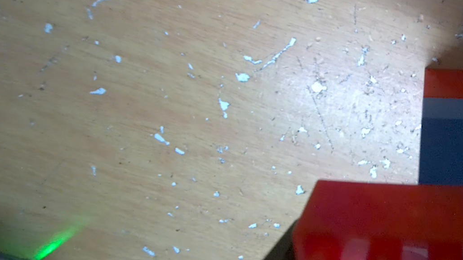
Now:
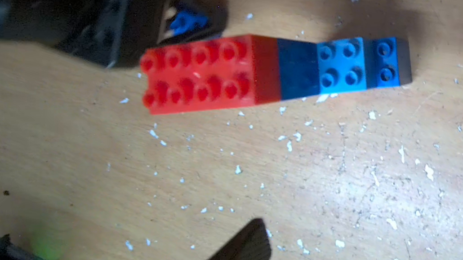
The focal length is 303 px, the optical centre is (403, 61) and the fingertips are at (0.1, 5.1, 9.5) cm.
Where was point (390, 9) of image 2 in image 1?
out of view
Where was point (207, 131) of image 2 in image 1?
[250, 144]
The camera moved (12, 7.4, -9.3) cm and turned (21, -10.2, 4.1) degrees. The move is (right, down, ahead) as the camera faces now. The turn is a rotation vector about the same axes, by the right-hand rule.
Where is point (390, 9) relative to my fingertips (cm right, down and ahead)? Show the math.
Match in image 1: out of view, so can't triangulate
Depth ≈ 24.4 cm
Right of the camera ≈ -1.1 cm
Down from the camera ≈ -3.9 cm
Offset = (right, down, depth) - fingertips = (-1.1, -3.9, 24.4) - (0.1, 5.1, 9.5) = (-1.2, -9.0, 14.9) cm
Would closing now pinch that exact spot? no
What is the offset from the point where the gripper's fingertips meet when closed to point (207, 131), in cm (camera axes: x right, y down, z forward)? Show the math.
Match in image 1: (250, 144)
Lens distortion: small
With the camera's turn undone = (250, 144) rotated by (-21, 10.2, -4.1) degrees = (302, 282)
Disparity in y = 282 - 131 = 151 px
Pixels from centre = 282 - 61 = 221 px
Depth = (focal length * move down - pixels from centre * move ahead) / disparity = (303 * 7.4 - 221 * (-9.3)) / 151 = (2242.2 - (-2055.3)) / 151 = 4297.5 / 151 = 28.5 cm
Right of the camera ≈ -18.5 cm
Down from the camera ≈ 6.2 cm
Offset = (right, down, depth) - fingertips = (-18.5, 6.2, 28.5) - (0.1, 5.1, 9.5) = (-18.6, 1.1, 19.0) cm
Would closing now pinch that exact spot? no
